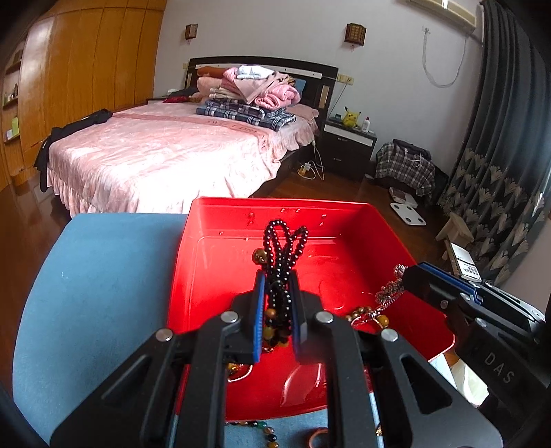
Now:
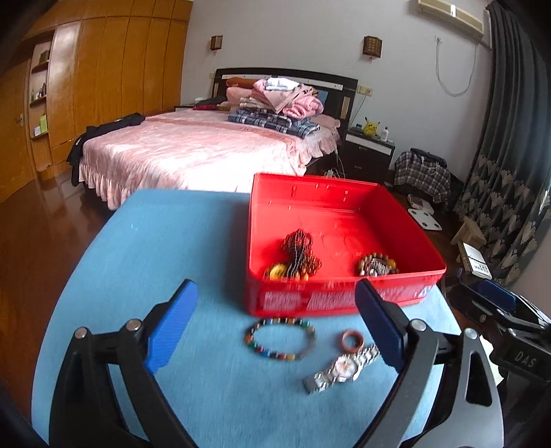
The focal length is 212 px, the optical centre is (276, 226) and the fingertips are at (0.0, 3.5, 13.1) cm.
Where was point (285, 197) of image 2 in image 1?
[240, 227]
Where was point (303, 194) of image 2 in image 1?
[264, 221]
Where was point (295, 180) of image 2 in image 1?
[254, 204]
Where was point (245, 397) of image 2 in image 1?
out of view
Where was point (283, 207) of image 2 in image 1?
[239, 240]
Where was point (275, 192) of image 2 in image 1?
[226, 221]
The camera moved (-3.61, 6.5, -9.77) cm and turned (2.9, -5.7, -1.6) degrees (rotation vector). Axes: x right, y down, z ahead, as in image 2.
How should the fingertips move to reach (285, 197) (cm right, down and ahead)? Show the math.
Same point in image 1: (240, 227)
Lens distortion: small
With the camera's turn undone = (240, 227) rotated by (-2.9, 5.7, 1.6) degrees = (261, 237)
Parallax in y = 237 − 197 = 40 px
Pixels from centre = 237 − 226 = 11 px
Depth = (focal length × move down − pixels from centre × move ahead) / parallax = (212 × 6.5 − 11 × (-9.77)) / 40 = (1378 − (-107.47)) / 40 = 1485.47 / 40 = 37.1 cm
Right of the camera = (x − centre x) × depth / focal length = (285 − 276) × 37.1 / 212 = 1.6 cm
Down from the camera = (y − centre y) × depth / focal length = (197 − 226) × 37.1 / 212 = -5.1 cm
Offset = (right, down, depth) − fingertips = (1.6, -5.1, 37.1) − (0.0, 3.5, 13.1) = (1.6, -8.6, 24.0) cm
Between the fingers? no
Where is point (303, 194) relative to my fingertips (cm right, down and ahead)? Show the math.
Same point in image 1: (264, 221)
Lens distortion: small
With the camera's turn undone = (264, 221) rotated by (-2.9, 5.7, 1.6) degrees = (285, 232)
Parallax in y = 232 − 194 = 38 px
Pixels from centre = 232 − 226 = 6 px
Depth = (focal length × move down − pixels from centre × move ahead) / parallax = (212 × 6.5 − 6 × (-9.77)) / 38 = (1378 − (-58.62)) / 38 = 1436.62 / 38 = 37.8 cm
Right of the camera = (x − centre x) × depth / focal length = (303 − 276) × 37.8 / 212 = 4.8 cm
Down from the camera = (y − centre y) × depth / focal length = (194 − 226) × 37.8 / 212 = -5.7 cm
Offset = (right, down, depth) − fingertips = (4.8, -5.7, 37.8) − (0.0, 3.5, 13.1) = (4.8, -9.2, 24.7) cm
Between the fingers? no
